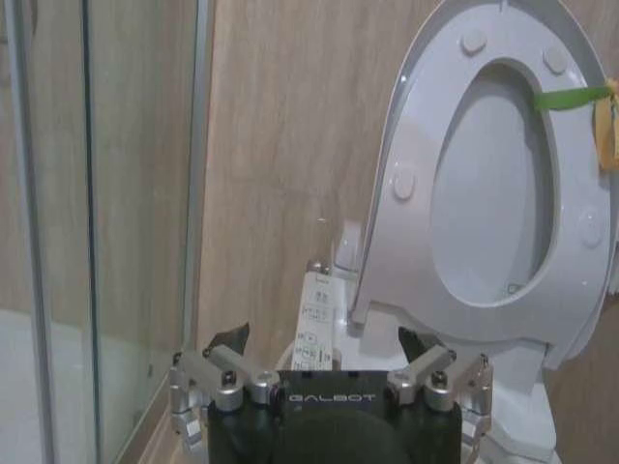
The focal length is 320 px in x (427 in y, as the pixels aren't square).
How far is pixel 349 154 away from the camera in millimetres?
809

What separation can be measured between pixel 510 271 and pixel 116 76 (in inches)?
27.85

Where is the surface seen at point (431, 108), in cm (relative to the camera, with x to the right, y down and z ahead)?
(19.4, -15.4, 50.5)

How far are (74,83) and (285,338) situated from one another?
2.162 feet

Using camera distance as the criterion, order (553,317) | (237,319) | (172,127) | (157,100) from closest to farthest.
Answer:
(553,317) → (157,100) → (172,127) → (237,319)

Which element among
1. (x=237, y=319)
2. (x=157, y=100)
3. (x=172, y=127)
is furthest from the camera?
(x=237, y=319)

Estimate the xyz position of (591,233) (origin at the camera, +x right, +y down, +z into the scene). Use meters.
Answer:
(0.425, -0.002, 0.471)

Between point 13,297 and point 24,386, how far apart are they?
114 millimetres

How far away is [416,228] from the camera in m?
0.486

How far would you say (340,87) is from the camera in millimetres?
779

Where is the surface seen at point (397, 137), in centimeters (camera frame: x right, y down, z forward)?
(13.7, -11.8, 50.4)

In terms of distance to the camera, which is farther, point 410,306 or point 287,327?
point 287,327

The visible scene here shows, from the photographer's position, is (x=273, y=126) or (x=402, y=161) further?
(x=273, y=126)

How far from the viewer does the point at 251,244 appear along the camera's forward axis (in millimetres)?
852

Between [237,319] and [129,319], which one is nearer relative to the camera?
[129,319]

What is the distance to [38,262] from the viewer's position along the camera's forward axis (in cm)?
42.5

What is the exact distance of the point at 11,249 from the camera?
391 mm

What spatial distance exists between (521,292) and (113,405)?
2.742 ft

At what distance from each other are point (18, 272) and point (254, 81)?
1.822 ft

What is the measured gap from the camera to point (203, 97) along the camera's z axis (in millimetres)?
796

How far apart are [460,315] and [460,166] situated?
0.637ft

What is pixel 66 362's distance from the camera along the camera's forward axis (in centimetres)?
52.6

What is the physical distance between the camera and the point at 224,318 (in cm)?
88.4
